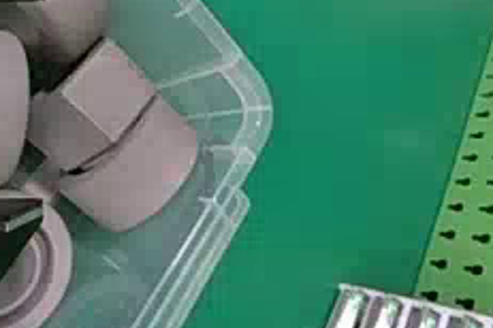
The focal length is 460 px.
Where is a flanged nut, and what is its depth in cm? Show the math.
Pixel: (135, 160)
Edges: (87, 214), (189, 126)
Size in the image = √((189 - 87)² + (214 - 126)²) = 135 px
Actual size ≈ 9.3 cm
Distance from the camera = focal length × actual size / size in the image = 460 × 9.3 / 135 = 31.7 cm
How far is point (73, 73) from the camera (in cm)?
30.8
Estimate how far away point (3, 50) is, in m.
0.265
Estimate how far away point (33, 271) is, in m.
0.299
